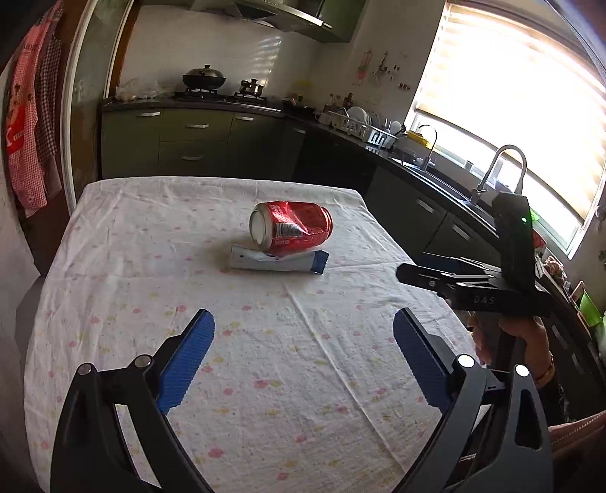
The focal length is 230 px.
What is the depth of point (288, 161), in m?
1.544
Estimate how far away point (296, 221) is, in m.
0.314
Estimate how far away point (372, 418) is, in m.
0.171
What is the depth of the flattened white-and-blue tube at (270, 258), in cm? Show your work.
Physical size ≈ 12.6 cm
Edges: (229, 256), (326, 262)
Apparent size = √((326 - 229)² + (262 - 256)²) = 97 px
Distance from the camera = focal length × physical size / apparent size = 230 × 12.6 / 97 = 29.9 cm
